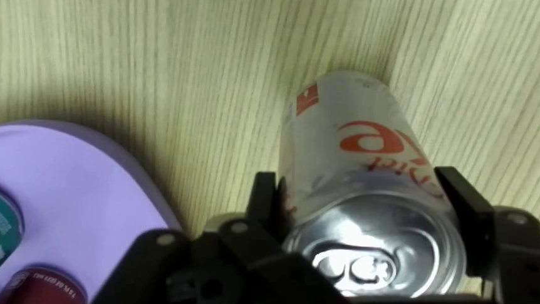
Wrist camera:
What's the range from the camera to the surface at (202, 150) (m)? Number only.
0.265
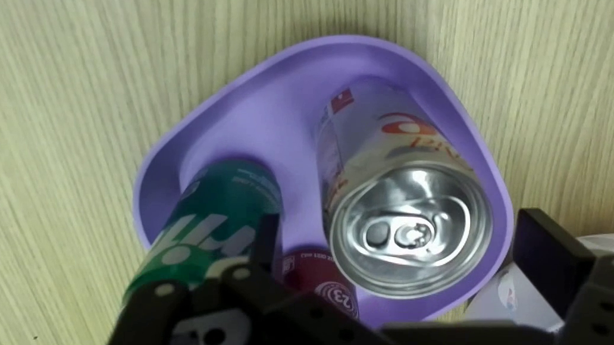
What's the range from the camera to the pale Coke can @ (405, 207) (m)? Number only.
0.137
